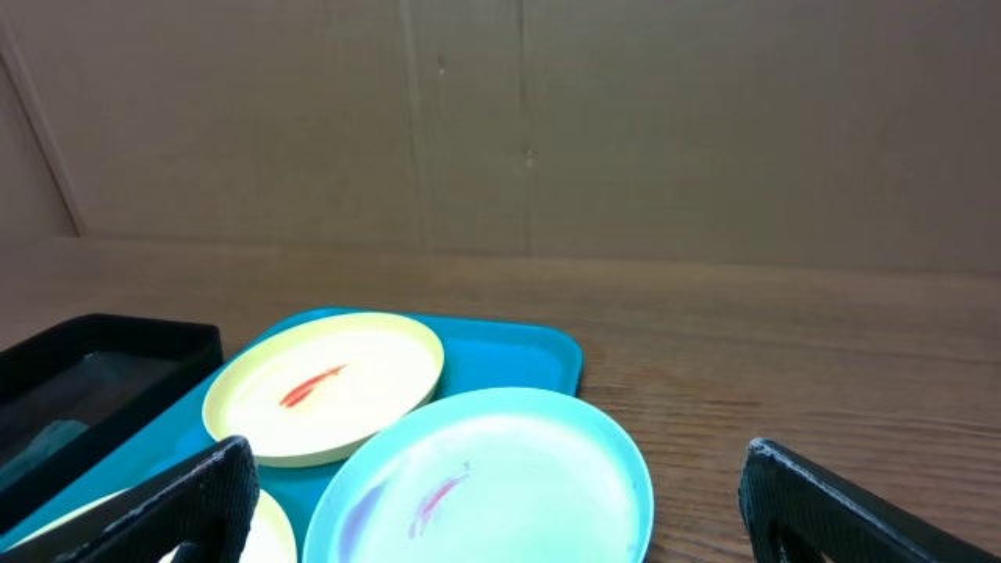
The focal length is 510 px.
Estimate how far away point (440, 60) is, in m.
0.585
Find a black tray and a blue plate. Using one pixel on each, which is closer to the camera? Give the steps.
Black tray: at (99, 372), depth: about 47.0 cm
Blue plate: at (502, 477), depth: about 31.0 cm
Depths: 31.0 < 47.0
Answer: blue plate
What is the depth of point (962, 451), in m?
0.313
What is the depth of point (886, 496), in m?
0.288
